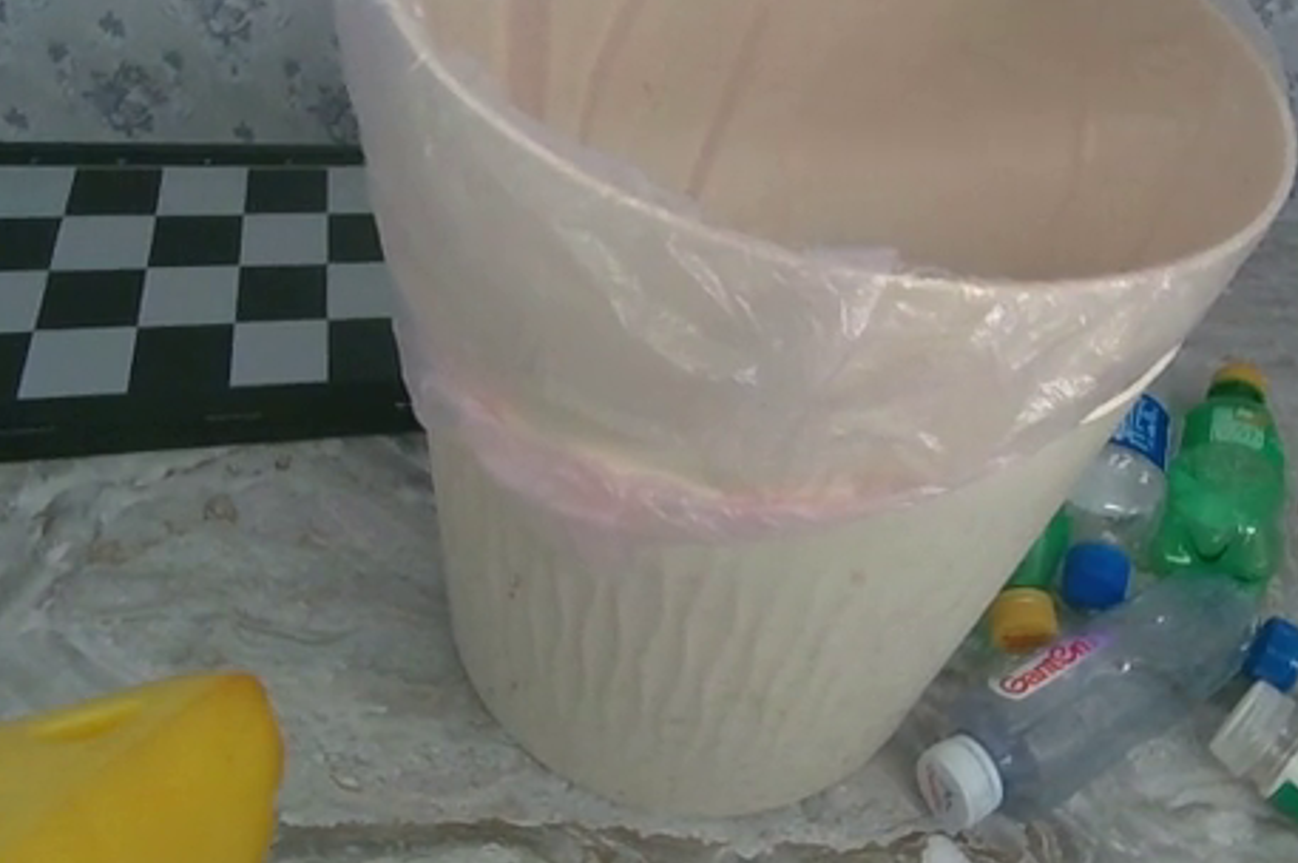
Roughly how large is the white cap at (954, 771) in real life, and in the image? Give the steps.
Actual span ≈ 3.2 cm
Edge pixels: (940, 742), (979, 821)
Span in the image = sqrt((979 - 940)^2 + (821 - 742)^2) = 88 px
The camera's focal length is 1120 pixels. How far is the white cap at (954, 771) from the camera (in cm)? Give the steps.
Depth = focal length * actual span / span in the image = 1120 * 3.2 / 88 = 40.7 cm
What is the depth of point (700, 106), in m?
0.474
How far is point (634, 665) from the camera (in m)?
0.349
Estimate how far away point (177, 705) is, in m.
0.083
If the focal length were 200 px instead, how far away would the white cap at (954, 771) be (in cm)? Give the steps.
Depth = focal length * actual span / span in the image = 200 * 3.2 / 88 = 7.3 cm
